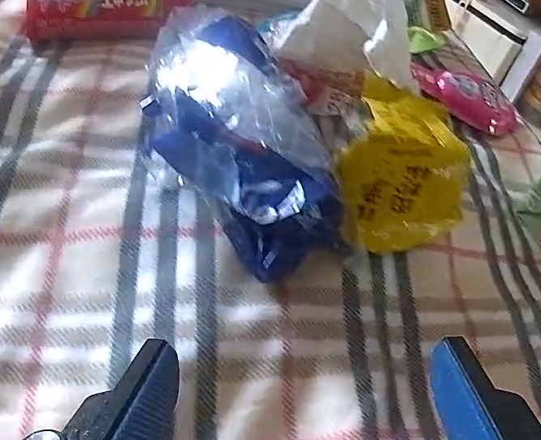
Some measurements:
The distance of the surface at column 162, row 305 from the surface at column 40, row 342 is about 41 millimeters.
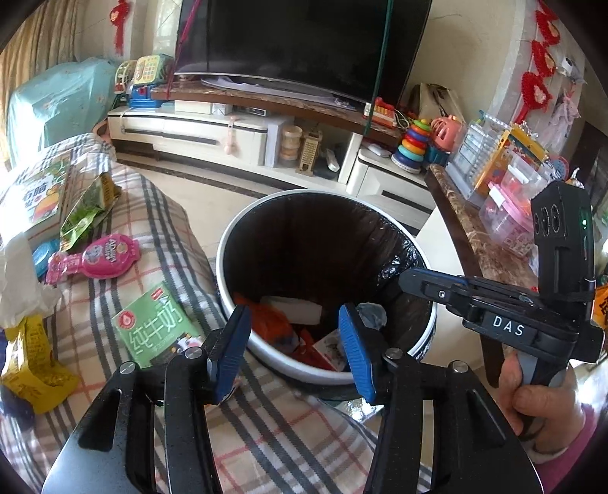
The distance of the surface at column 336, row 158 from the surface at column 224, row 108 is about 626 millimeters.
